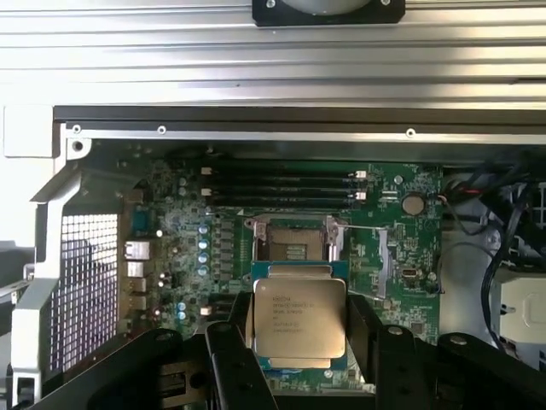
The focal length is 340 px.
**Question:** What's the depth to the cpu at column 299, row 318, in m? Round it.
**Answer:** 0.14 meters

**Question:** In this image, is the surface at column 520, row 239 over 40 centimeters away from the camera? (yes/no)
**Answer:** no

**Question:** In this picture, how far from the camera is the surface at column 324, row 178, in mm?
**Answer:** 332 millimeters

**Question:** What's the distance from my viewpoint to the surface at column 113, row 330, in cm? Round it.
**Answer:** 30 centimeters

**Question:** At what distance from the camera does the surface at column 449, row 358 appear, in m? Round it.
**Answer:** 0.09 meters

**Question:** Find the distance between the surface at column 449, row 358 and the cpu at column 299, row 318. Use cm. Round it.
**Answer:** 6 centimeters

